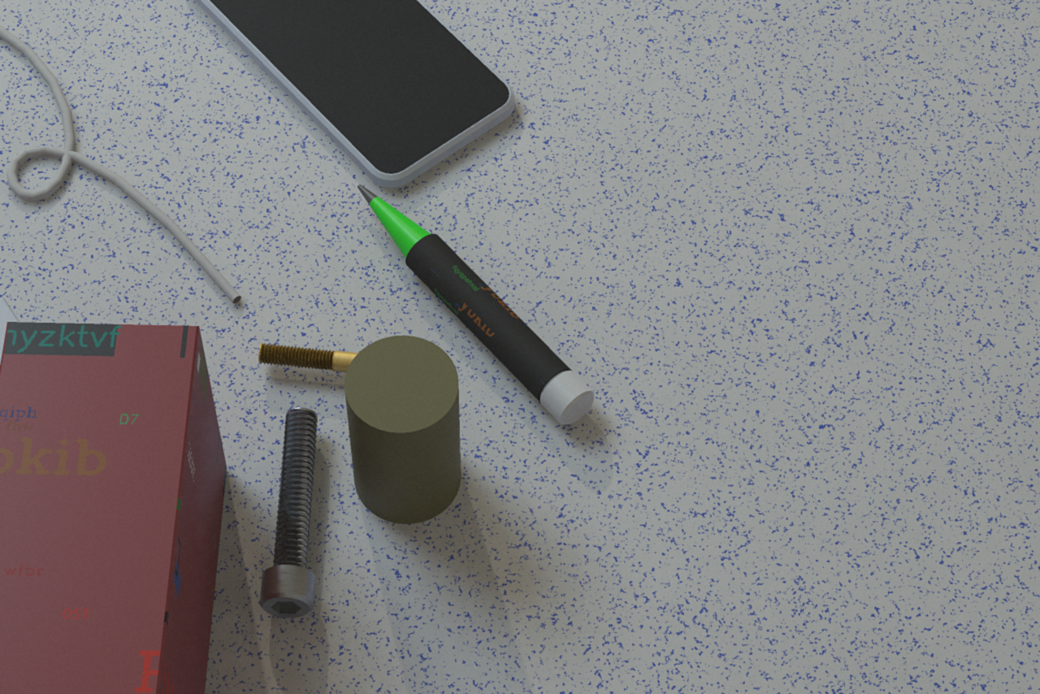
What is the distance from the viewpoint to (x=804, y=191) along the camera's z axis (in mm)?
924

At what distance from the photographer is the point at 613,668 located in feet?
2.670

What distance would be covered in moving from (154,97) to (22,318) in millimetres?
114

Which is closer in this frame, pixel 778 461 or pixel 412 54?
pixel 778 461

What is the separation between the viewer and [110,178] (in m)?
0.920

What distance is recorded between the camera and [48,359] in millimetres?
766

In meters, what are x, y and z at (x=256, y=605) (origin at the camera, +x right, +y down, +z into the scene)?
(-0.092, 0.090, 0.825)

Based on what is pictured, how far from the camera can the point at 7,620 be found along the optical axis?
28.19 inches

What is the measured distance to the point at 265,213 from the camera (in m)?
0.916

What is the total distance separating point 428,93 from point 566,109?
56mm

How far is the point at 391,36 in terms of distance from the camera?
37.52 inches

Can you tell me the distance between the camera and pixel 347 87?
939 mm

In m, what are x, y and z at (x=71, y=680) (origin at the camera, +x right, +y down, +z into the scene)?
(-0.134, 0.100, 0.706)

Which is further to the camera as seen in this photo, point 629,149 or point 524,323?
point 629,149

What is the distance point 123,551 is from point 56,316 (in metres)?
0.185

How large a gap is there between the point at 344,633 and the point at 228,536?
0.057 meters
